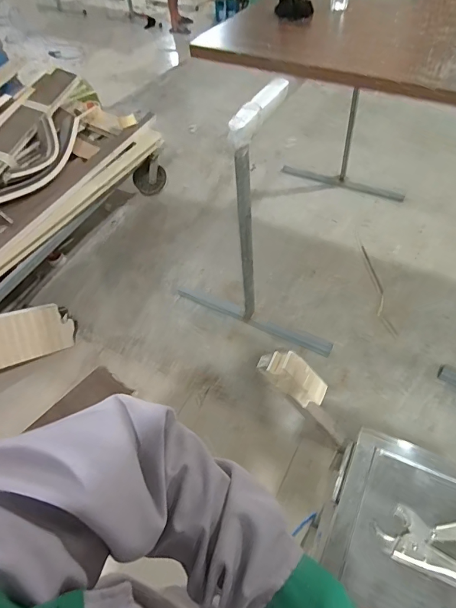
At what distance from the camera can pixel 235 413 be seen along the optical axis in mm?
1528

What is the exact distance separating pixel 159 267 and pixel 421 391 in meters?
1.419

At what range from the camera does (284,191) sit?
2.299 metres

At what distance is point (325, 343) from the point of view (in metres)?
1.652

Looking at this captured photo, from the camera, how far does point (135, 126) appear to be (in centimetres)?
206.7

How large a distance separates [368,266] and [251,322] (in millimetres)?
690

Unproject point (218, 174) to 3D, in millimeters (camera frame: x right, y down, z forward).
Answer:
(-55, -834, 2485)

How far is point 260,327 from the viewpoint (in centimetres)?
174.2

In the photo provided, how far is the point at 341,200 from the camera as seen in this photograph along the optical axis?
7.279 feet

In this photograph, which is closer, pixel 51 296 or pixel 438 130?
pixel 51 296

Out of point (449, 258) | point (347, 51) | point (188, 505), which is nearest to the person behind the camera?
point (188, 505)

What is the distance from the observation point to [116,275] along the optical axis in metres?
1.973

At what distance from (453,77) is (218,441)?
1431 millimetres

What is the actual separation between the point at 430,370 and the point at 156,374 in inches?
46.17

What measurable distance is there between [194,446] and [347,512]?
359mm

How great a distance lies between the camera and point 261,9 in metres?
1.455

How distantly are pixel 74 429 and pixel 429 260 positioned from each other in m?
2.004

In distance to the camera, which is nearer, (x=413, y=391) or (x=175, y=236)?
(x=413, y=391)

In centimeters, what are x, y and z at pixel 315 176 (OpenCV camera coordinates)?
(57.1, -81.5, 242.8)

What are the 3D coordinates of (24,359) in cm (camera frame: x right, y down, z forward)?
(-82.9, 23.1, 162.8)

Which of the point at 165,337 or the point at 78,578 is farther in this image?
the point at 165,337

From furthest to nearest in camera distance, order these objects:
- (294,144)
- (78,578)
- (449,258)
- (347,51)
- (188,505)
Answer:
1. (294,144)
2. (449,258)
3. (347,51)
4. (188,505)
5. (78,578)

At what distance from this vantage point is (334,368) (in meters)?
1.591
